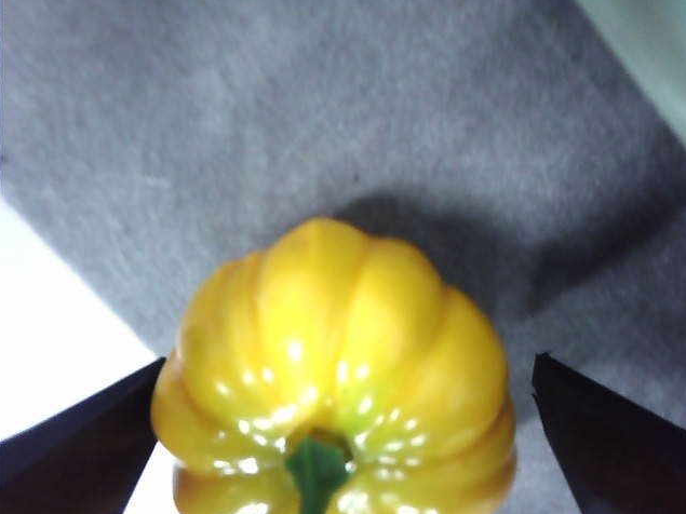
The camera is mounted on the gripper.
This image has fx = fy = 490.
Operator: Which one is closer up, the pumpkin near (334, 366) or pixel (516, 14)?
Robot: The pumpkin near (334, 366) is the nearer one.
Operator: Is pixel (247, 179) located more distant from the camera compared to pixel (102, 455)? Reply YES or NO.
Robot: YES
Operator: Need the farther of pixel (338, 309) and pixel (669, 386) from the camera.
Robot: That would be pixel (669, 386).
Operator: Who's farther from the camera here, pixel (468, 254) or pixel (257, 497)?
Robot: Looks like pixel (468, 254).
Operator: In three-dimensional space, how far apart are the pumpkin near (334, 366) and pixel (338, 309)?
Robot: Roughly 1.0 cm.
